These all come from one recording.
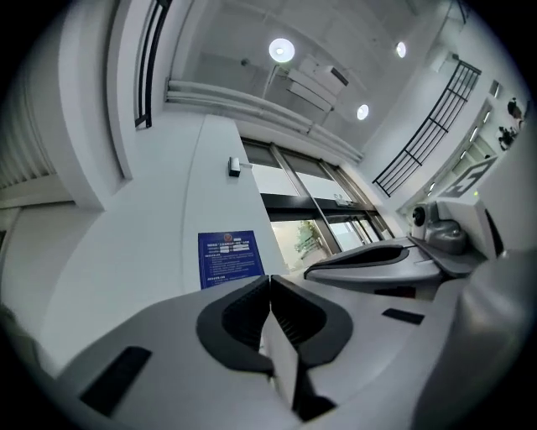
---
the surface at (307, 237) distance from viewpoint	141cm
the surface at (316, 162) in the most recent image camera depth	341cm
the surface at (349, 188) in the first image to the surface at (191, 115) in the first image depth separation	170cm
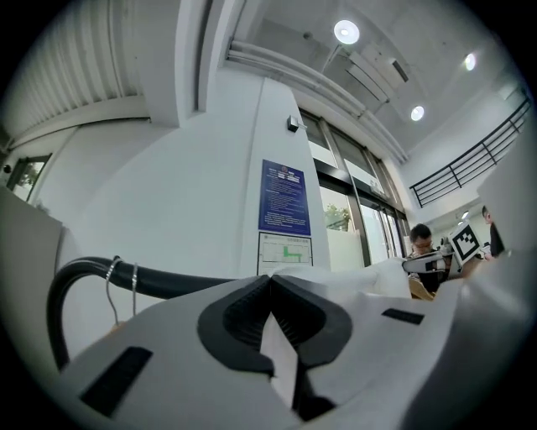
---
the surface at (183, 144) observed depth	62cm
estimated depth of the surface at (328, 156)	184cm
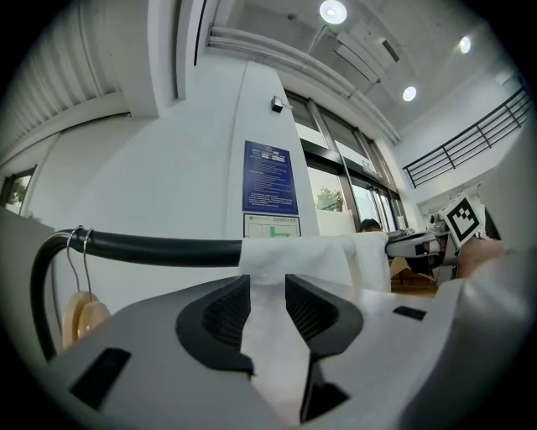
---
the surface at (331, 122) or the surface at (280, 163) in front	the surface at (280, 163)
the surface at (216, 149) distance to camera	62cm
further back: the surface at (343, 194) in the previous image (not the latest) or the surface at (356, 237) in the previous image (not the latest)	the surface at (343, 194) in the previous image (not the latest)
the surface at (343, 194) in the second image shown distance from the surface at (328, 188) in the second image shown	28cm
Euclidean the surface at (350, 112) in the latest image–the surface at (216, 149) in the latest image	366cm
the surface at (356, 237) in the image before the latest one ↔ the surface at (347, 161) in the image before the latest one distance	165cm
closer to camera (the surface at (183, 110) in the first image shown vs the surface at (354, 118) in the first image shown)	the surface at (183, 110) in the first image shown
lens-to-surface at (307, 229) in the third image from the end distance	148cm
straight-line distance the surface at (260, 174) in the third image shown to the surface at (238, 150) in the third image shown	19cm
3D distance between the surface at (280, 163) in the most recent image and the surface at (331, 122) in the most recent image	283cm
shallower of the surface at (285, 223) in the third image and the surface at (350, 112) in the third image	the surface at (285, 223) in the third image
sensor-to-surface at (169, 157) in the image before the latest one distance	56cm
